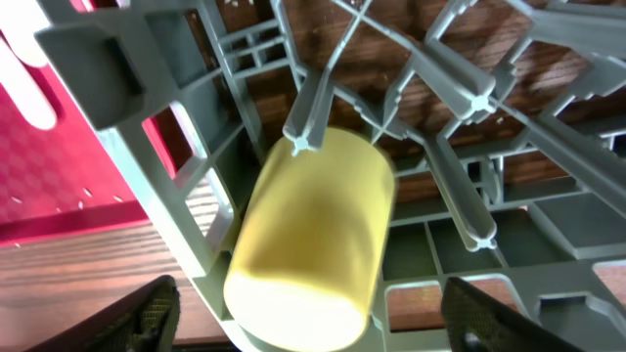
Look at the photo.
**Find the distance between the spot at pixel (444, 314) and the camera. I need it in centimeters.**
9.4 centimeters.

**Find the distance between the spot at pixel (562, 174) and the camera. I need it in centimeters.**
19.1 centimeters.

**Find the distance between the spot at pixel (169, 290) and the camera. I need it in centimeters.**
8.9 centimeters.

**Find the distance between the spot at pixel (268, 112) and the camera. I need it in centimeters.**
19.4 centimeters.

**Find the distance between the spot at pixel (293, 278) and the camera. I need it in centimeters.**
11.1 centimeters.

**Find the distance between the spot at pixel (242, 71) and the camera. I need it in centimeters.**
17.1 centimeters.

